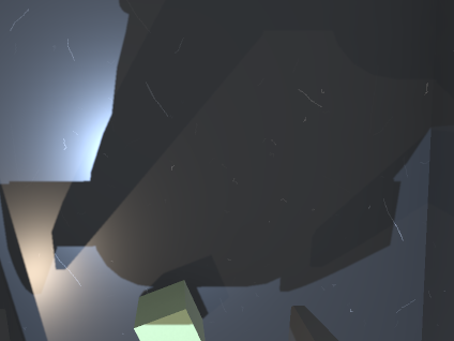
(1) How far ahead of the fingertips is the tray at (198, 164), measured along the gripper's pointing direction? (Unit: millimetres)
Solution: 24 mm
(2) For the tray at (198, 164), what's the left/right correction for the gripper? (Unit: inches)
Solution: Right: 0.7 in
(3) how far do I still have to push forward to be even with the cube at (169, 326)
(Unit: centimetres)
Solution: 0.5 cm
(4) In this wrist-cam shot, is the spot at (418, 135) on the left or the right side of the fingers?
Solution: Right
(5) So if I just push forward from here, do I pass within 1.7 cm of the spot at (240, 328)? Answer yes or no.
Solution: No
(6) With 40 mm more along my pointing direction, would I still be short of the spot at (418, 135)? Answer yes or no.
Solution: No
